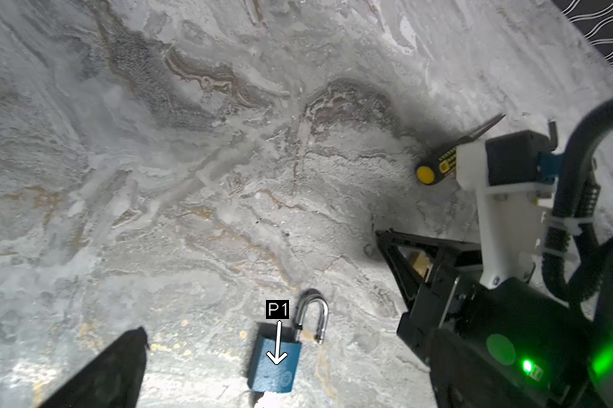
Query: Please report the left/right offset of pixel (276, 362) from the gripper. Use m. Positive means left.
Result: +0.008
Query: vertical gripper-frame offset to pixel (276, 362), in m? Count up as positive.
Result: -0.127
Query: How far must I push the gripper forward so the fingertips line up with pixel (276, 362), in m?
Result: 0.082
